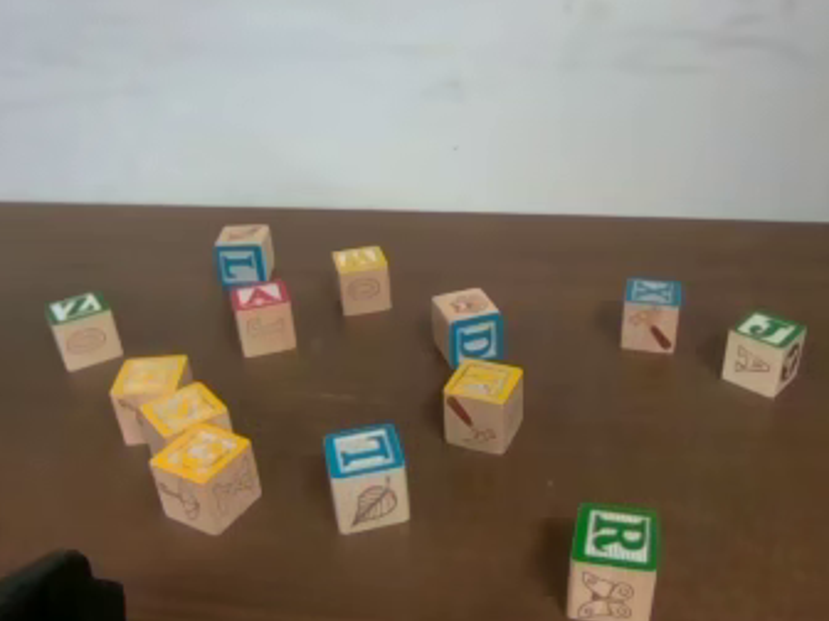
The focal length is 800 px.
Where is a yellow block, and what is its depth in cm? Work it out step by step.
Pixel: (484, 380)
Edges: (452, 376), (518, 386)
Apparent span = √((518 − 452)² + (386 − 376)²) = 67 px
Actual span ≈ 3.2 cm
Distance = focal length × actual span ÷ apparent span = 800 × 3.2 ÷ 67 = 38.2 cm
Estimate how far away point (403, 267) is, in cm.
56.2
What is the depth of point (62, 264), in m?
0.568
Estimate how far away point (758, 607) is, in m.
0.304
